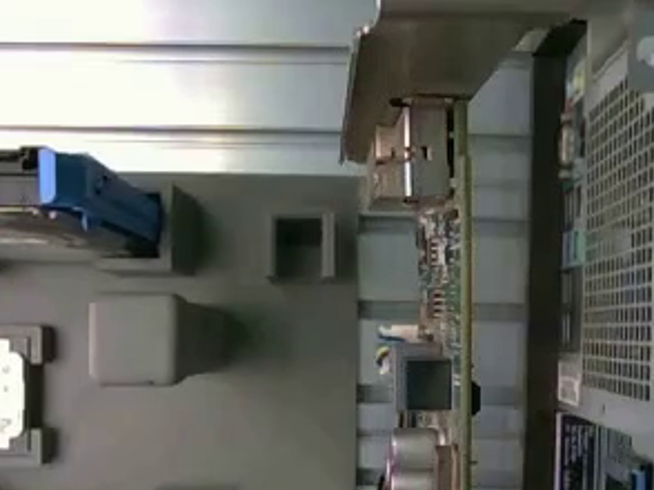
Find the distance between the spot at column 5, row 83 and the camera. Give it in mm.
435
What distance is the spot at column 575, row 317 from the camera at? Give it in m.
0.368
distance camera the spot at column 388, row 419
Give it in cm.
40.8
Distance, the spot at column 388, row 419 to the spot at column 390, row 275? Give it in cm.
6.8
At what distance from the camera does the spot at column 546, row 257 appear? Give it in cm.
39.6
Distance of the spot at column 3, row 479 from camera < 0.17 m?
No.
